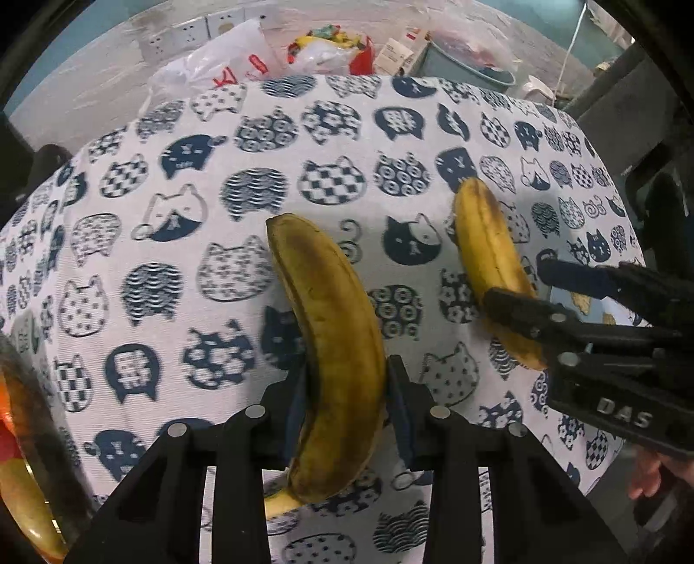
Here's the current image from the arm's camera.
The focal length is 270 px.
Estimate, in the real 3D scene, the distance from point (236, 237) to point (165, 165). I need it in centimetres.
7.8 cm
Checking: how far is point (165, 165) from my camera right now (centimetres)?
13.1 cm
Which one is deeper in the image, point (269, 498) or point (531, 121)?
point (531, 121)
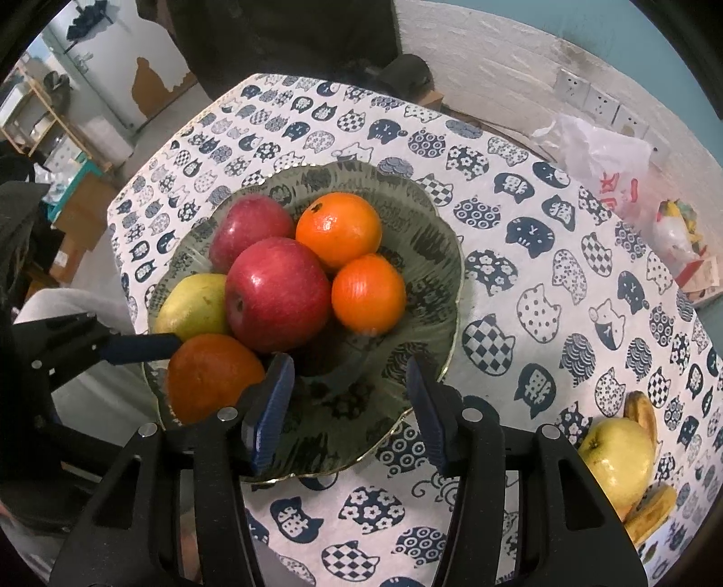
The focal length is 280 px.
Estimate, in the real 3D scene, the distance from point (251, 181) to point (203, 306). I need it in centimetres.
20.1 cm
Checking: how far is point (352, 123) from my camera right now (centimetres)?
29.1 cm
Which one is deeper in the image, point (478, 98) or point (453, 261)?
point (478, 98)
